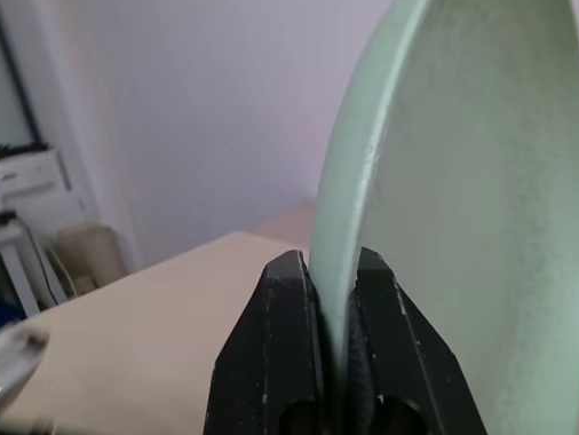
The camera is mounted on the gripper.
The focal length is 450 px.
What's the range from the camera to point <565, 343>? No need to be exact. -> It's 19 cm away.
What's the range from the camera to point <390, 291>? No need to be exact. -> It's 7 cm away.
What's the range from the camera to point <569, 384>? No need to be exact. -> It's 19 cm away.
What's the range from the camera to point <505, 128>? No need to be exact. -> It's 17 cm away.
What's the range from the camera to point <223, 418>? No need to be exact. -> It's 6 cm away.
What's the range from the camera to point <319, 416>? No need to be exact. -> It's 6 cm away.
